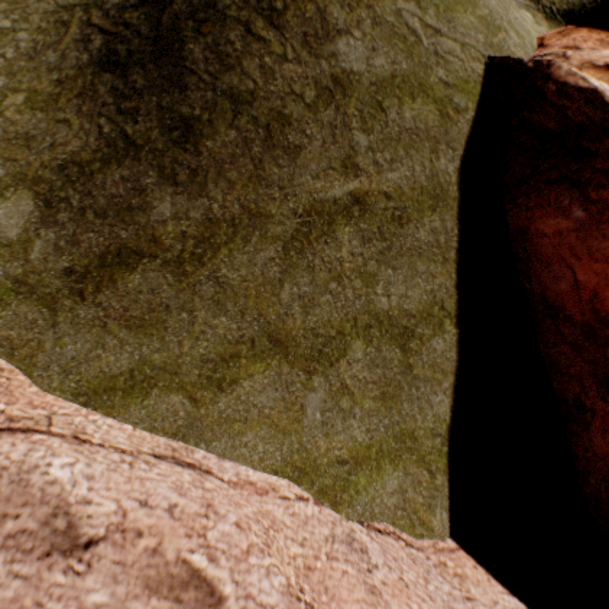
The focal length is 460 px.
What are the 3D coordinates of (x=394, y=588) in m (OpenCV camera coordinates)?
(2.20, 6.70, 11.59)

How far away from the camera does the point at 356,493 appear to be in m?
12.6

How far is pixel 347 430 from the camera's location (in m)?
12.9

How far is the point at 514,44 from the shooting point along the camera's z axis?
1648 cm

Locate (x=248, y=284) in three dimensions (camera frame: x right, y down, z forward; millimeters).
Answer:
(-1508, -610, 12959)

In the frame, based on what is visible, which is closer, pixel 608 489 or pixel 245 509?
pixel 245 509

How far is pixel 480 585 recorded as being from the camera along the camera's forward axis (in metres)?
12.4

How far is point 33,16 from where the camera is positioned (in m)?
15.6

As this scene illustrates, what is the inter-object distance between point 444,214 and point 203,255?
768 cm

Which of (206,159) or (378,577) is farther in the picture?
(206,159)

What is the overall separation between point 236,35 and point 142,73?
3106 mm

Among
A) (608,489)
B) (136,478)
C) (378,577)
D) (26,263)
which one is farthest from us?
(608,489)

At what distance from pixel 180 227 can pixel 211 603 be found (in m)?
8.67

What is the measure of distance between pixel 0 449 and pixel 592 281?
1566 cm

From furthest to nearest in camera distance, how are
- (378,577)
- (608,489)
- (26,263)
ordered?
(608,489)
(26,263)
(378,577)

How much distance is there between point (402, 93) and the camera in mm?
14318

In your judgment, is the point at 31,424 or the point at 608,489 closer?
the point at 31,424

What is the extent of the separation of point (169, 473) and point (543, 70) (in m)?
16.2

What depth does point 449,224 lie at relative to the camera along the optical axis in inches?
575

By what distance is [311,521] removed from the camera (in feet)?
38.5

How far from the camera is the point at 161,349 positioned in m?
12.4

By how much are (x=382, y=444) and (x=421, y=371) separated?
2.43 meters

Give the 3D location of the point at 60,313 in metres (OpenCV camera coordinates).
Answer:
(-6.17, 0.15, 12.48)
